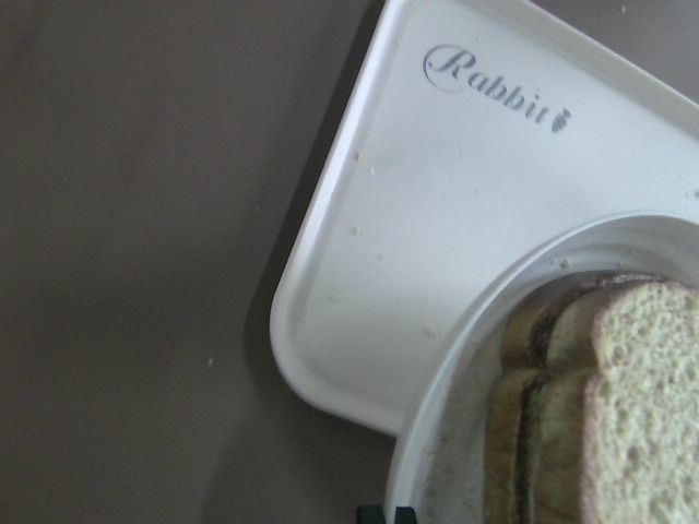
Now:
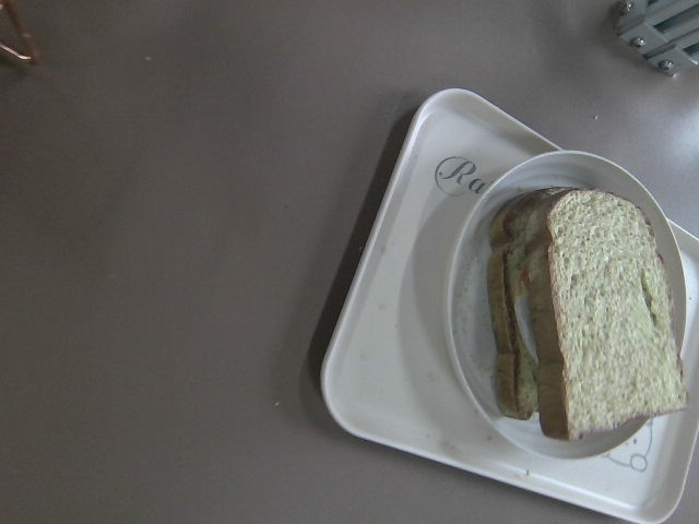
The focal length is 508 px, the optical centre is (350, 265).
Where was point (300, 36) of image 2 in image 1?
out of view
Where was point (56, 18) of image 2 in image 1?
out of view
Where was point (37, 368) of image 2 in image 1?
out of view
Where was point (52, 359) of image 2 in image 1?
out of view
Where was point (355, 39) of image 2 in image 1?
out of view
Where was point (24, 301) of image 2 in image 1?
out of view
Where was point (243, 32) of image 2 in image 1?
out of view
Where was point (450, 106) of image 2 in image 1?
out of view
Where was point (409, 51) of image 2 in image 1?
out of view
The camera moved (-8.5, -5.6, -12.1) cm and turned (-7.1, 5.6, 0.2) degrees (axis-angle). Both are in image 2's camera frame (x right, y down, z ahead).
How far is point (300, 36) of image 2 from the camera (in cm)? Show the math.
Same point in image 1: out of view, so can't triangulate
Estimated depth ≈ 31.4 cm
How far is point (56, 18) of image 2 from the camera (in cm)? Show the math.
Same point in image 1: out of view, so can't triangulate
Estimated depth ≈ 26.5 cm
